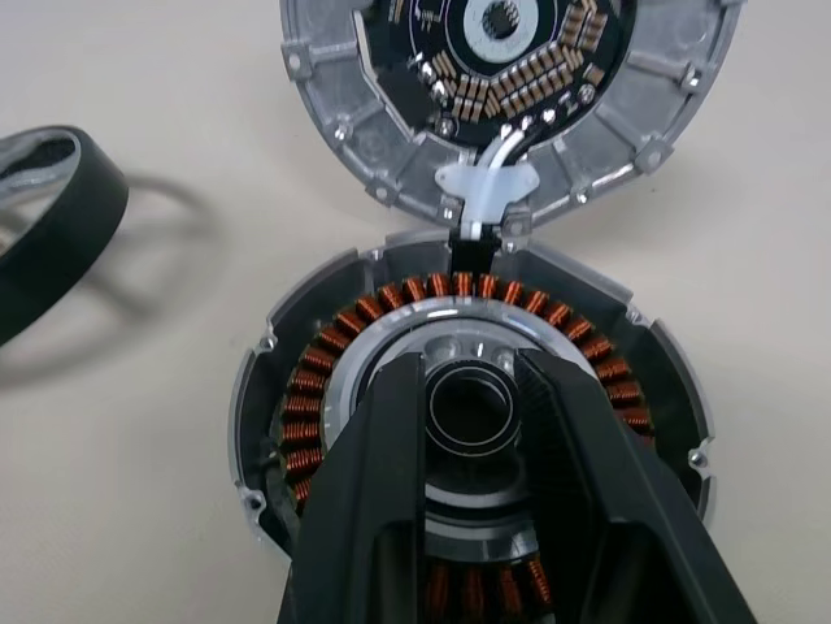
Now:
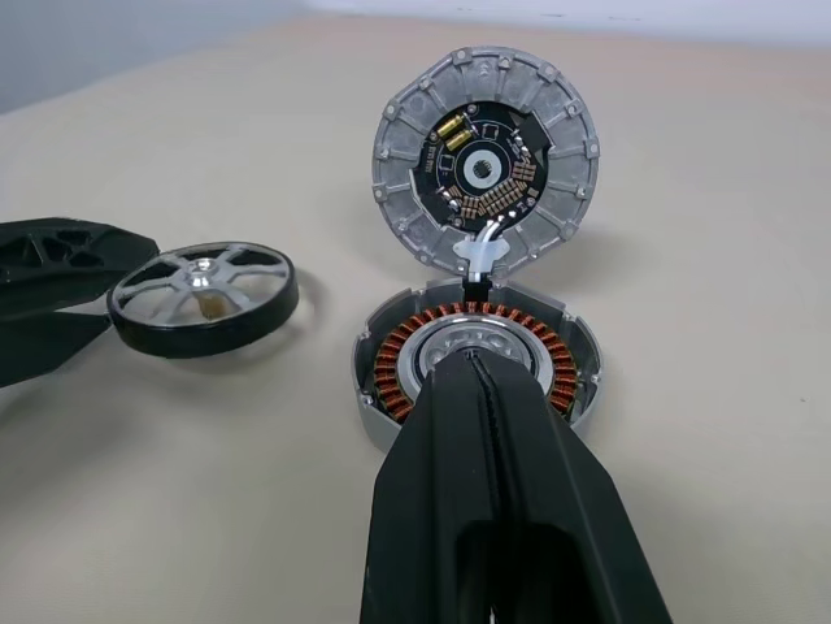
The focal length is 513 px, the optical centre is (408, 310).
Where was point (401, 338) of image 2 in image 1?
[336, 346]
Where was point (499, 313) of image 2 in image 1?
[511, 300]
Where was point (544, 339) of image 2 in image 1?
[592, 357]
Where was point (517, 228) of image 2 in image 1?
[556, 144]
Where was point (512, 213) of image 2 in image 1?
[548, 115]
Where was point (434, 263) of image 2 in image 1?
[400, 201]
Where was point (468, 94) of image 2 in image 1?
out of view
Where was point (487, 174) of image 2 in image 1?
[509, 32]
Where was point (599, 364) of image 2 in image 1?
[703, 427]
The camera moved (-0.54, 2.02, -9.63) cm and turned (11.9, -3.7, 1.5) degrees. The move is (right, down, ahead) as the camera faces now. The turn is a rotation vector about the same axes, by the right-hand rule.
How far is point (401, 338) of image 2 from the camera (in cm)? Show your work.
Same point in image 1: (336, 346)
Lens distortion: small
Corrected for the turn = (336, 346) rotated by (-11.9, 3.7, -1.5) degrees = (370, 457)
Shift in y = 457 - 338 = 119 px
Pixels from centre = 457 - 310 = 147 px
Depth = (focal length * move down - pixels from centre * move ahead) / shift = (513 * 2.02 - 147 * (-9.63)) / 119 = (1036.26 - (-1415.61)) / 119 = 2451.87 / 119 = 20.6 cm
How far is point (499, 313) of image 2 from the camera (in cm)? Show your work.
Same point in image 1: (511, 300)
Lens distortion: small
Corrected for the turn = (511, 300) rotated by (-11.9, 3.7, -1.5) degrees = (549, 405)
Shift in y = 405 - 313 = 92 px
Pixels from centre = 405 - 310 = 95 px
Depth = (focal length * move down - pixels from centre * move ahead) / shift = (513 * 2.02 - 95 * (-9.63)) / 92 = (1036.26 - (-914.85)) / 92 = 1951.11 / 92 = 21.2 cm
